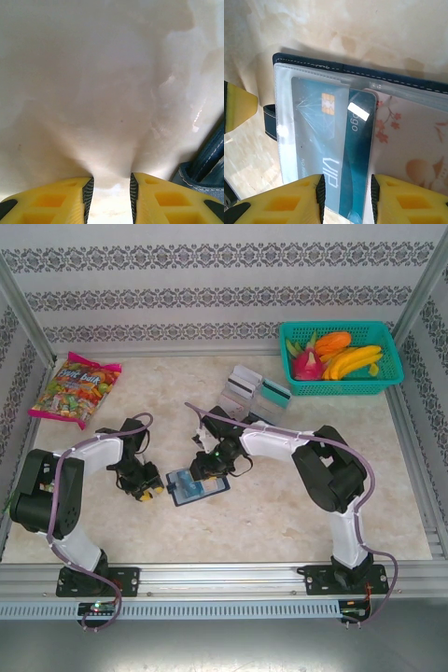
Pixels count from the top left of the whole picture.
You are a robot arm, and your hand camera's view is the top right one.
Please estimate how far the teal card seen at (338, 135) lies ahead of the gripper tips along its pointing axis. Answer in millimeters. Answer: 13 mm
